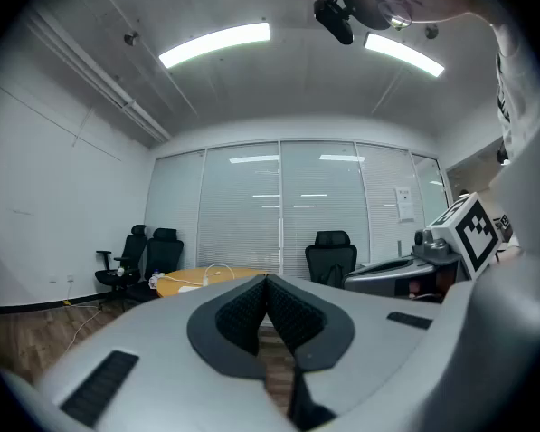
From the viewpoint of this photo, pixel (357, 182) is 152.6 cm away.
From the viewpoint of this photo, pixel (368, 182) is 151.4 cm away.
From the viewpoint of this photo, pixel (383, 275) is 11.9 cm away.
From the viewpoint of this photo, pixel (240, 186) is 164.4 cm away.
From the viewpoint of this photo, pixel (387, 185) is 148.6 cm away.
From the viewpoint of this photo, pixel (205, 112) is 187.7 cm away.
